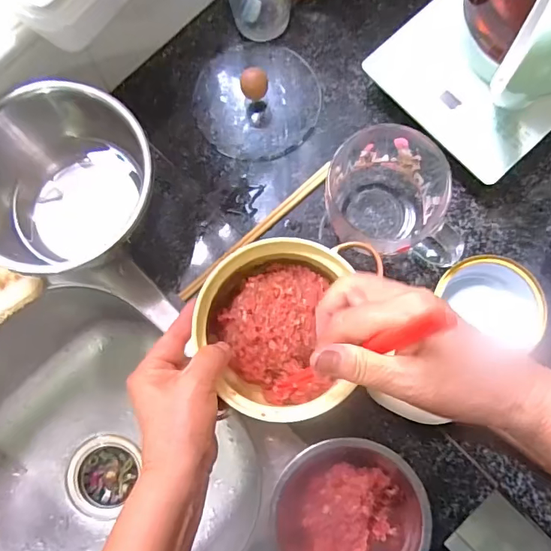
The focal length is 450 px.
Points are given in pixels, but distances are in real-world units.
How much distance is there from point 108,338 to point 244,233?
0.27 meters

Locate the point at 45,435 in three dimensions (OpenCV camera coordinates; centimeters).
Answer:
(-30.8, 21.6, 59.2)

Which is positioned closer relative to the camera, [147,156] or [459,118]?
[147,156]

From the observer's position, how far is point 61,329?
56.5 cm

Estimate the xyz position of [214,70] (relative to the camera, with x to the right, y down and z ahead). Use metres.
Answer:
(-0.067, -0.224, 0.532)

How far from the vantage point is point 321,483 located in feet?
1.29

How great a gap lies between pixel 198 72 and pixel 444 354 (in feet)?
1.42

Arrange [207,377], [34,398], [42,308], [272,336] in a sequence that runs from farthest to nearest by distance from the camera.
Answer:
1. [34,398]
2. [42,308]
3. [272,336]
4. [207,377]

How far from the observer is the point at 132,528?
28.0cm

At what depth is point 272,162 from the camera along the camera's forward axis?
19.36 inches

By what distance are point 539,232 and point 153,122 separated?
1.381ft

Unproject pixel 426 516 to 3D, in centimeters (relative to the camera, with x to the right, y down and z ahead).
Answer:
(12.7, 20.4, 36.0)

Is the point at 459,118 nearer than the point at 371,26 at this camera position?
Yes

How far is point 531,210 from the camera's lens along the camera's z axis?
0.47 meters

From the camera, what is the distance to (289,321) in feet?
1.25

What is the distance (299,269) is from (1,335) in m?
0.35

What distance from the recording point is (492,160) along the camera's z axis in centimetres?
45.3

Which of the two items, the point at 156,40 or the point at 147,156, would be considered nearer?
the point at 147,156

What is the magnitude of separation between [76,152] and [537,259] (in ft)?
1.53

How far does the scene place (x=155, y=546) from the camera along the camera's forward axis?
276 millimetres

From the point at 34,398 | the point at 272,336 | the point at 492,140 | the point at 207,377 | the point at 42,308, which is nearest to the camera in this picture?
the point at 207,377

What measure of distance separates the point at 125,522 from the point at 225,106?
417 mm

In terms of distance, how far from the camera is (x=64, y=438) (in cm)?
59.2
